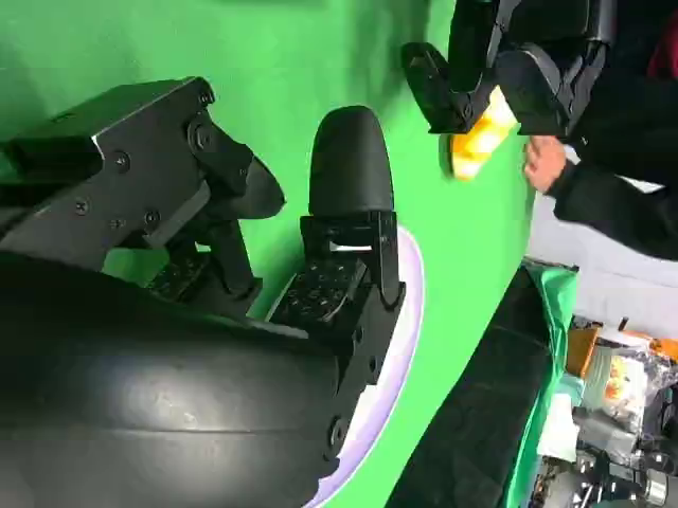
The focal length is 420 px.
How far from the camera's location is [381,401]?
327mm

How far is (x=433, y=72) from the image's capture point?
0.761ft

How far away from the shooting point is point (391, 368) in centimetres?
33.6
